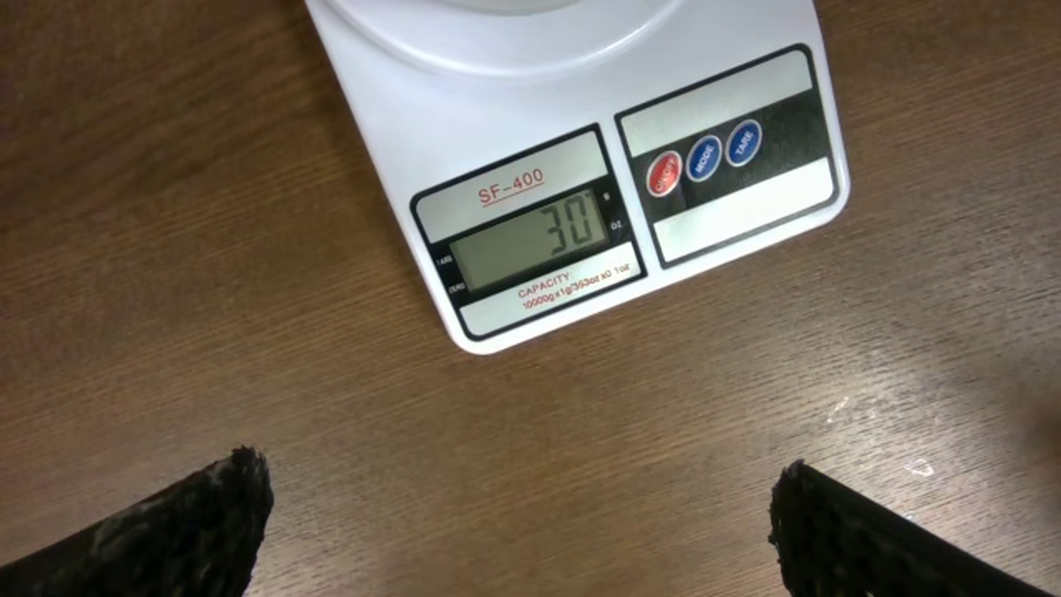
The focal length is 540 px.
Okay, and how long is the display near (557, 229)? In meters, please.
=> Maybe 0.052 m.
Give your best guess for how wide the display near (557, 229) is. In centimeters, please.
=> The display near (557, 229): about 1.8 cm.
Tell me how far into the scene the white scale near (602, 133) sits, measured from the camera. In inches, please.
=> Around 7.0 in.
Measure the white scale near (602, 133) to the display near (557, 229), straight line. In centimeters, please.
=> About 3.5 cm, straight-line.
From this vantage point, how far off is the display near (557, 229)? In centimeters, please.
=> It's roughly 18.6 cm from the lens.
